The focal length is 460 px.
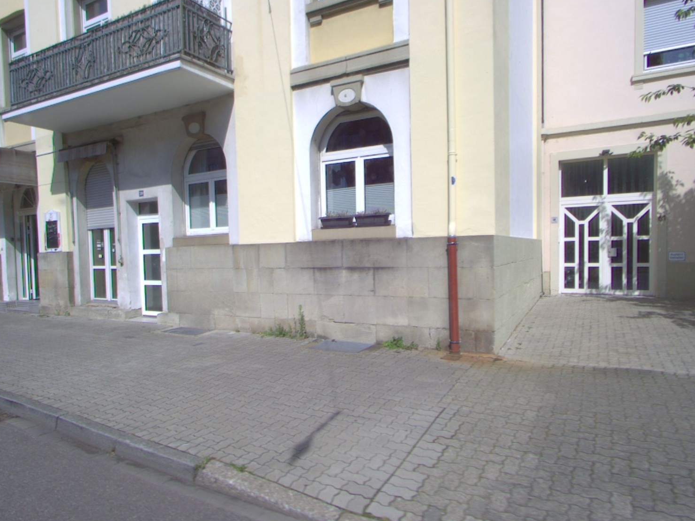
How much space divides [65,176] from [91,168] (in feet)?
2.10

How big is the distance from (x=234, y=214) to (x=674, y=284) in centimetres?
951

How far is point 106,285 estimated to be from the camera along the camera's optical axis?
35.6ft

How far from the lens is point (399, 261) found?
6.70 metres

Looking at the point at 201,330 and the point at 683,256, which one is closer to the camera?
the point at 201,330

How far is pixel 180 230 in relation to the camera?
935cm

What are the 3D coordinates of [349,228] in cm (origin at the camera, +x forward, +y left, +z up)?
(725, -4, 47)

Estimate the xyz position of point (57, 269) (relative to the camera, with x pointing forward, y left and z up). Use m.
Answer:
(11.01, 6.94, -0.20)

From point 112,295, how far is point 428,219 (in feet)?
25.9

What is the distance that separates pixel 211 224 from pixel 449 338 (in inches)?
208

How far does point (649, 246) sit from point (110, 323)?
38.7 feet

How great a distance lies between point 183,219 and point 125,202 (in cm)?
158

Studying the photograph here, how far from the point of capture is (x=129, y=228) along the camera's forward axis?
991 centimetres

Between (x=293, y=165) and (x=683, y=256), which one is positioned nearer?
(x=293, y=165)

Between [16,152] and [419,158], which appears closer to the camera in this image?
[419,158]

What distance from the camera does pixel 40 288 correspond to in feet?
41.7

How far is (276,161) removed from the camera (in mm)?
7795

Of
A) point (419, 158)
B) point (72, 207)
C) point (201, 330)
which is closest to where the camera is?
point (419, 158)

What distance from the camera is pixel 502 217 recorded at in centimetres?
640

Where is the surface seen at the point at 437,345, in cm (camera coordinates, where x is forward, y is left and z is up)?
(644, -127, -115)

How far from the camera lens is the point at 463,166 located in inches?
247

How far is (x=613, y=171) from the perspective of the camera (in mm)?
10741

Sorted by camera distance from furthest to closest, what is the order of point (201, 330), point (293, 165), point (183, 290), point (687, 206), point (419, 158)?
point (687, 206), point (183, 290), point (201, 330), point (293, 165), point (419, 158)
